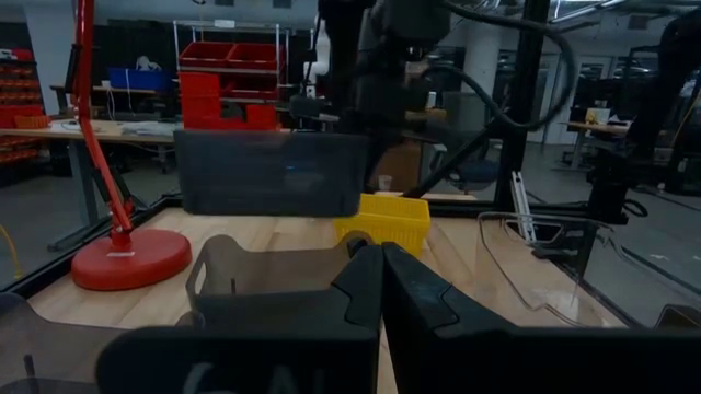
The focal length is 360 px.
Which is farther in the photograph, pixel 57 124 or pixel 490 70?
pixel 490 70

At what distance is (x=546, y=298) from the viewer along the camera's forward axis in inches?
19.05

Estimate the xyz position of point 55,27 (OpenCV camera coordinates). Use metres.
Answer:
(-3.499, -2.027, 4.121)

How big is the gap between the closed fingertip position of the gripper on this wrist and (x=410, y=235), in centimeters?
44.5

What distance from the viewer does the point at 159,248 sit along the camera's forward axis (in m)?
0.509

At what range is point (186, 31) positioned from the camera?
3.914 meters

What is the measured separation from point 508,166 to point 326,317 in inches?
30.01

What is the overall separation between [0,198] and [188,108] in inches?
99.84

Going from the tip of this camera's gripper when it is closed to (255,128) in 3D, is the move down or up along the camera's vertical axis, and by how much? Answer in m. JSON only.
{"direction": "up", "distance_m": 0.458}

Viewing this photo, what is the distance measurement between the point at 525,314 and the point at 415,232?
0.183 m

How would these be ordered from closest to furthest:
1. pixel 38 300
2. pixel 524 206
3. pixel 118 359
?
pixel 118 359 → pixel 38 300 → pixel 524 206

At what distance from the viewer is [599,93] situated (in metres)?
4.199

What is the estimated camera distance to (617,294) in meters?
0.506

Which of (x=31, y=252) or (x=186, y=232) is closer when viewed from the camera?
(x=186, y=232)

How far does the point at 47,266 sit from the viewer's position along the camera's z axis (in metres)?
0.467

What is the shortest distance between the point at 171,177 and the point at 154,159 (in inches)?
18.85

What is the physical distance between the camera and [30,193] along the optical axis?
11.028ft

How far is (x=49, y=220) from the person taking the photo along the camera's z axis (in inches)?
110.25

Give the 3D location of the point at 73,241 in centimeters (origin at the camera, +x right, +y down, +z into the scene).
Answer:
(-198.5, 29.0, 249.1)

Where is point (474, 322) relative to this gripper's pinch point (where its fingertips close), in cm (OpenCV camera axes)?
(1.1, 0.2, -4.9)

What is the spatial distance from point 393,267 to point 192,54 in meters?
3.840

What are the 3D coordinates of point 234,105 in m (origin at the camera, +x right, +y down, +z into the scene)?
(-0.763, -0.611, 2.276)

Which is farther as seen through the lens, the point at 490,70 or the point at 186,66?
the point at 490,70

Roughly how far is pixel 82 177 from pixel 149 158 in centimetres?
129.0

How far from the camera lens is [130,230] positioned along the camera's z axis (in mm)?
495

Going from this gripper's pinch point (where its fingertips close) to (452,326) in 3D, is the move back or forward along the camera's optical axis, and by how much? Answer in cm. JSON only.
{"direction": "back", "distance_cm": 5.0}

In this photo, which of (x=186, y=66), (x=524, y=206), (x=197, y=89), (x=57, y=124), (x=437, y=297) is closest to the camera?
(x=437, y=297)
